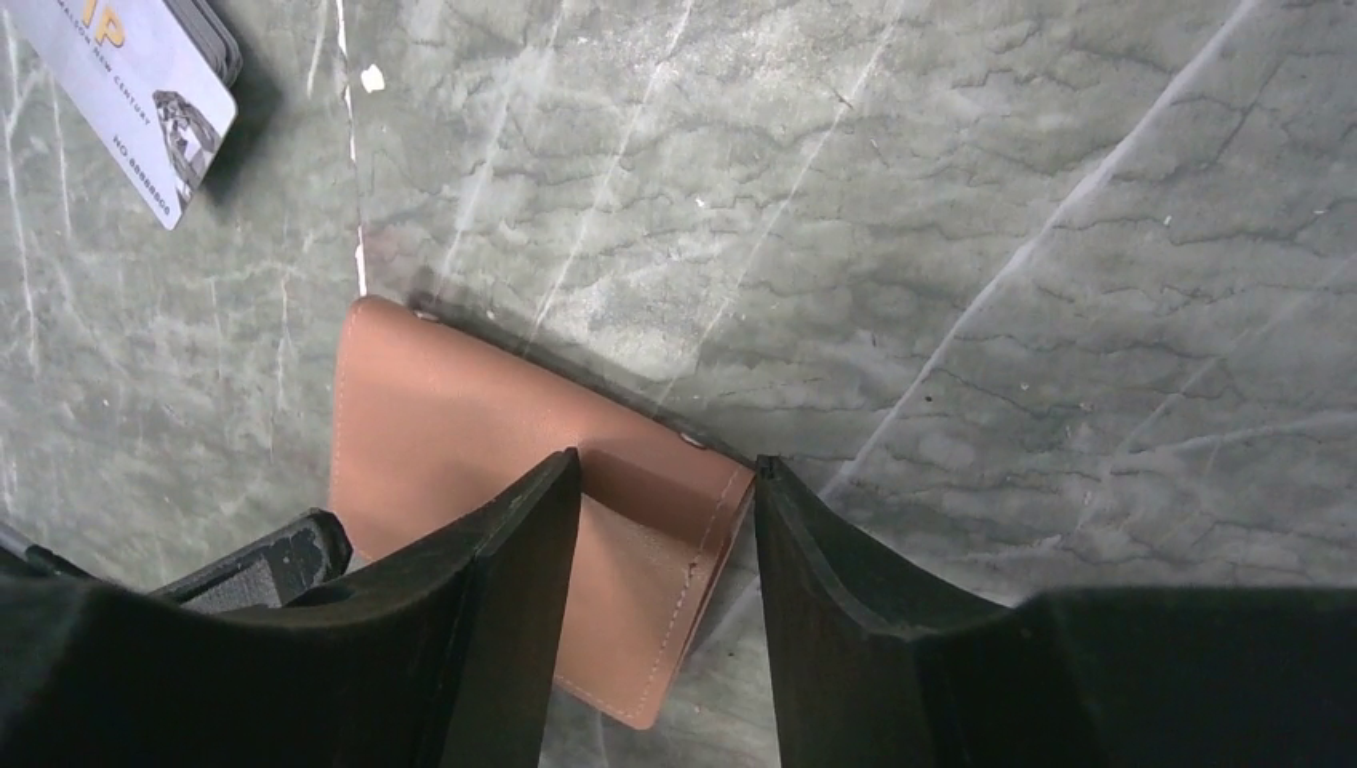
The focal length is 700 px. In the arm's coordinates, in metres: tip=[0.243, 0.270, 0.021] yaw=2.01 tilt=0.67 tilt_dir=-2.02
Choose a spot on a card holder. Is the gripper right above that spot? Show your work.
Card holder: pixel (455, 415)
Going straight down, the gripper lands at: (664, 467)
Offset right in the image ≈ -0.050 m
Offset up in the image ≈ 0.006 m
Image right, in the arm's axes = (cos(yaw), sin(yaw)) = (cos(2.01), sin(2.01)) = (-0.425, 0.905)
Image up, in the arm's axes = (-sin(yaw), cos(yaw)) = (-0.905, -0.425)
Move = offset right * image right + offset up * image up = -0.050 * (-0.425, 0.905) + 0.006 * (-0.905, -0.425) = (0.016, -0.048) m
New position = tip + move = (0.243, 0.270) + (0.016, -0.048) = (0.259, 0.222) m
Distance to move = sqrt(0.016^2 + (-0.048)^2) = 0.051 m
Lined up (within 0.02 m)? 0.051 >= 0.02, so no
